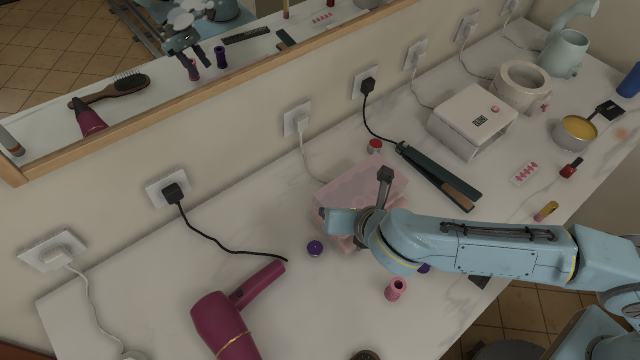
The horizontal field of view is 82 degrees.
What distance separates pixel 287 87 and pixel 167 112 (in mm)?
289

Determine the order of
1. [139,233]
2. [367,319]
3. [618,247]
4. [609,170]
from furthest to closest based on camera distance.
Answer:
[609,170]
[139,233]
[367,319]
[618,247]

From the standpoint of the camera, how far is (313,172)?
3.181 ft

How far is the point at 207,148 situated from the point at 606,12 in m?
1.428

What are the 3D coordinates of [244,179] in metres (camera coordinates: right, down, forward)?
(-0.194, -0.001, 0.944)

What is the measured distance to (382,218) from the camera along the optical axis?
572 millimetres

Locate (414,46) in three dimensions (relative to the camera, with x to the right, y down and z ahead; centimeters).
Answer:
(26.9, -38.0, 104.4)

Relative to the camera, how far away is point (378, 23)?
876 millimetres

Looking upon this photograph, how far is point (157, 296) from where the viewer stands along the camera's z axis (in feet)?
2.514

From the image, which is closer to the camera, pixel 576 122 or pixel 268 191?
pixel 268 191

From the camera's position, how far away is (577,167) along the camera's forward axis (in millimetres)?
1034

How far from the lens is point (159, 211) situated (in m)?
0.817

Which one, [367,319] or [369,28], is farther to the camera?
[369,28]

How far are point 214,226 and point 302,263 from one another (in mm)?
227

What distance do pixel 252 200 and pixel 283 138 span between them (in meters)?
0.177

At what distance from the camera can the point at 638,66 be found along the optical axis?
1.184 metres

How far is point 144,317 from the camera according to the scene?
2.433ft

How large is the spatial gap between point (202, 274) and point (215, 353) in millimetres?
187

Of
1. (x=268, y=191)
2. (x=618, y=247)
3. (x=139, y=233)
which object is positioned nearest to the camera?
(x=618, y=247)

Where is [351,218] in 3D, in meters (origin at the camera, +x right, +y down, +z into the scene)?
(0.054, 0.066, 0.630)

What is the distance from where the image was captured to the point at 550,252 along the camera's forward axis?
1.572 feet

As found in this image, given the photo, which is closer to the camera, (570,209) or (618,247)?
(618,247)

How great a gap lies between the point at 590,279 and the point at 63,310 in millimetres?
921
